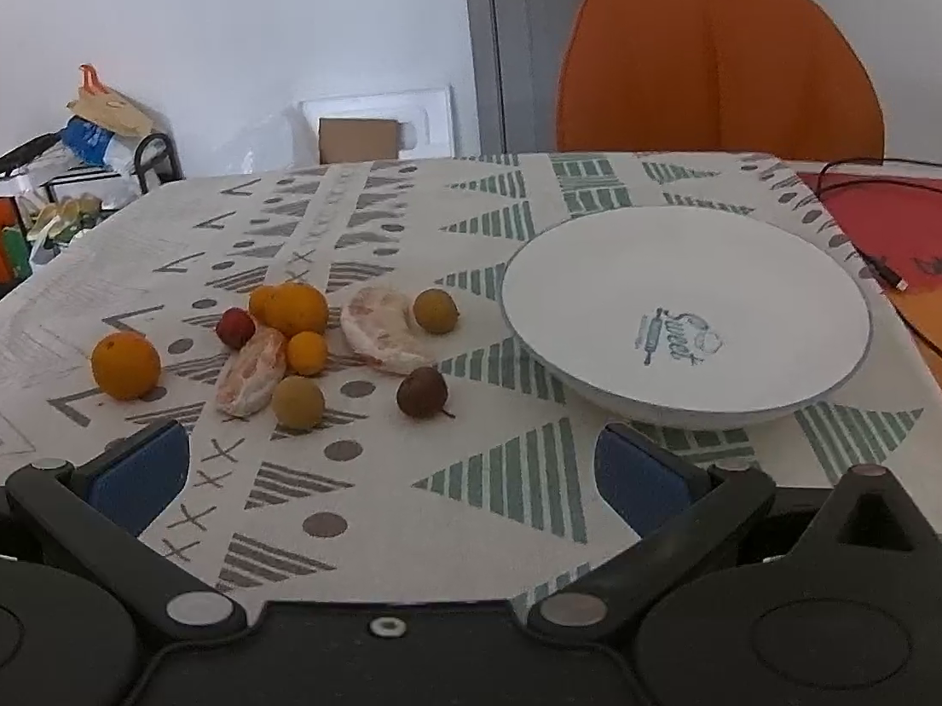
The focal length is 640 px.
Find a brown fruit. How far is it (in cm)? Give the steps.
Location: (422, 392)
Opposite edges: (421, 367), (421, 420)
Apparent size = 420 - 367 = 53 px
Physical size: about 2.7 cm
Distance from the camera = focal length * physical size / apparent size = 640 * 2.7 / 53 = 32.6 cm
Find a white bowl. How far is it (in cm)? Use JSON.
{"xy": [796, 263], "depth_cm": 33.2}
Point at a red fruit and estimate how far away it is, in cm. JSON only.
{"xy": [235, 326], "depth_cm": 38.6}
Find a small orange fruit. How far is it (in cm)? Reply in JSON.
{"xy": [308, 352], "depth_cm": 35.5}
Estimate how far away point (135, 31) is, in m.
1.872
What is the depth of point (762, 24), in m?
0.738
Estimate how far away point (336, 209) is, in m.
0.571
